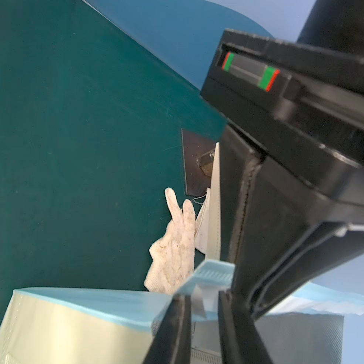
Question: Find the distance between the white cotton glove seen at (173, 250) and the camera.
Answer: 43.7 cm or so.

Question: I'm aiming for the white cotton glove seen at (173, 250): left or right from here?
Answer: Left!

